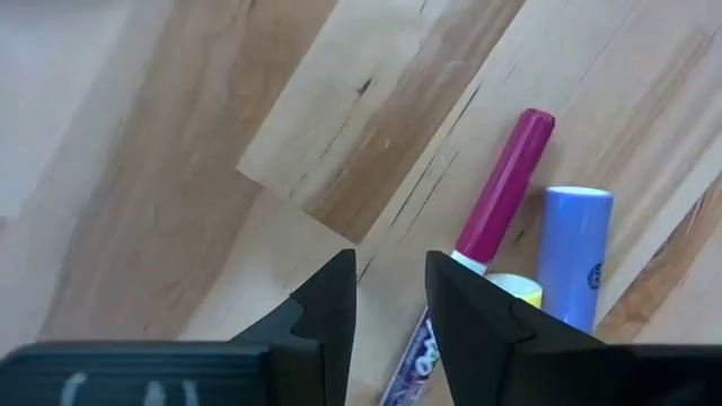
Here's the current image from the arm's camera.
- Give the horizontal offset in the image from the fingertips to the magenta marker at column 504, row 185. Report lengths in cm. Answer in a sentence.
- Measured sideways from the fingers, the position of the magenta marker at column 504, row 185 is 3.1 cm to the right.
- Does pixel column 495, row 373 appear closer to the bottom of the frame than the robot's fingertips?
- Yes.
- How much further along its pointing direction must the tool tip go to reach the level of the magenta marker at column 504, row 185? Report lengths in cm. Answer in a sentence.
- The forward offset of the magenta marker at column 504, row 185 from the gripper's fingertips along the gripper's pointing direction is 0.7 cm.
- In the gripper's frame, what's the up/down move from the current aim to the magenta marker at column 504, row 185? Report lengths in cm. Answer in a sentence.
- In the end effector frame, the vertical misalignment between the approach axis and the magenta marker at column 504, row 185 is 2.5 cm up.
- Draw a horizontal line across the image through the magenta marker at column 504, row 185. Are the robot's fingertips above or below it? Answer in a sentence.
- In the image, the robot's fingertips are below the magenta marker at column 504, row 185.
